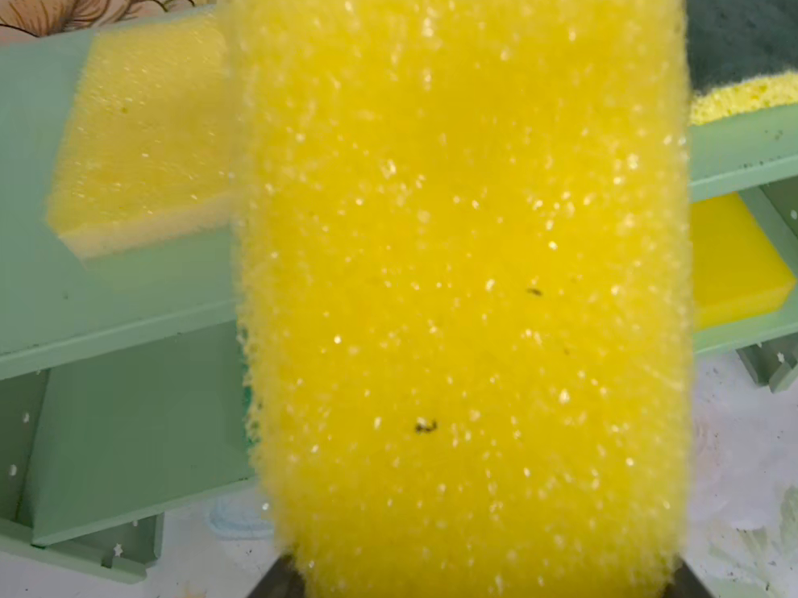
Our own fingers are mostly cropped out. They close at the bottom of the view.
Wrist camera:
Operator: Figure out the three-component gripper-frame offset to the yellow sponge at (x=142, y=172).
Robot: 0.122 m left, 0.026 m up, 0.133 m forward
